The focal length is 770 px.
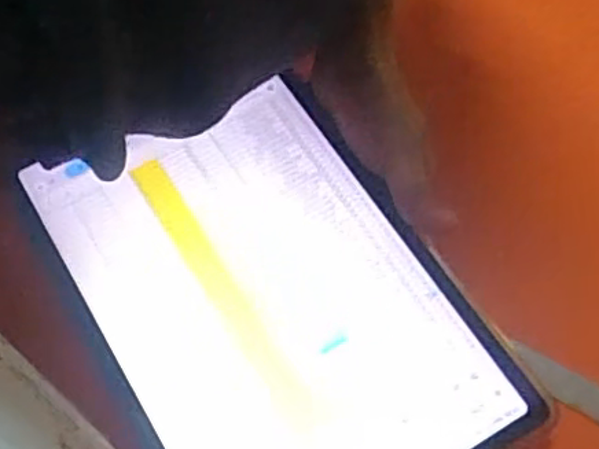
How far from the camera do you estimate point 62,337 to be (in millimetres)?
361

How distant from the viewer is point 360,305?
0.369 metres

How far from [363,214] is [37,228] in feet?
0.539

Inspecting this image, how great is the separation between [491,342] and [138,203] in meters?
0.185

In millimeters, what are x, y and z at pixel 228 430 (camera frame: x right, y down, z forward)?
(-33, 96, 353)

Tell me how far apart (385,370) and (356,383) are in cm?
1.5

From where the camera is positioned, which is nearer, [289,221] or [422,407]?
[422,407]

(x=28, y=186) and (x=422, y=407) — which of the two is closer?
(x=422, y=407)

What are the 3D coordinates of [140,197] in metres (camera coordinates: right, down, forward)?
(-0.081, -0.014, 0.392)

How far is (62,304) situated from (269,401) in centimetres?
11.1

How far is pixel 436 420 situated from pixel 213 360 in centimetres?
10.6

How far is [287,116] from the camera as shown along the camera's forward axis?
41.5cm

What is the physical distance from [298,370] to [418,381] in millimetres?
55

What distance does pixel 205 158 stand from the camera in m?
0.401

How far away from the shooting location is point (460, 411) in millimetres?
347

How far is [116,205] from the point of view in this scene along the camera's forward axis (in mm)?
391

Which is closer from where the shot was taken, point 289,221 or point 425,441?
point 425,441

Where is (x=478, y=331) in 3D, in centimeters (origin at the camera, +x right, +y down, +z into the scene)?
(8.3, 5.0, 36.4)

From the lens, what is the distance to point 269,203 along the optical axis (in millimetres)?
395

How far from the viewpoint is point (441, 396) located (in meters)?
0.349

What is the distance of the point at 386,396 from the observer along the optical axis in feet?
1.147
